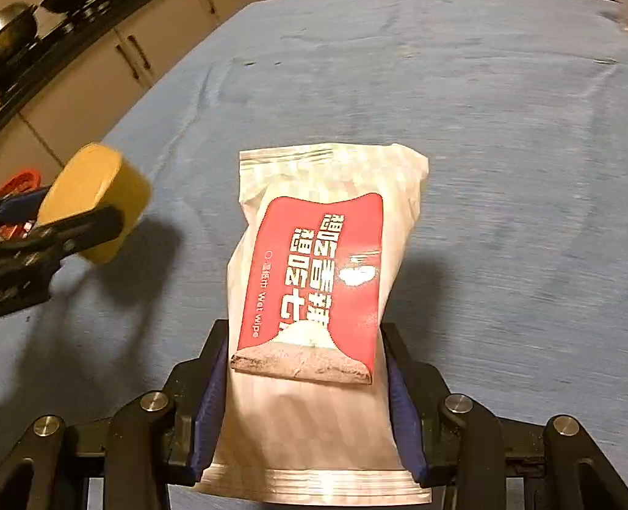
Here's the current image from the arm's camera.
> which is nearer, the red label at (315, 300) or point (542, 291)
The red label at (315, 300).
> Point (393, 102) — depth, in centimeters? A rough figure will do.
26 cm.
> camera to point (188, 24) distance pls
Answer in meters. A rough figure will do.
1.07 m.
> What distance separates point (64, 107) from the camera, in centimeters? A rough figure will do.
78 cm.
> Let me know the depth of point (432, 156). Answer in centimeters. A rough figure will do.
22 cm.
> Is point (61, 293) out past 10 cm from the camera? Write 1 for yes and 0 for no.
1
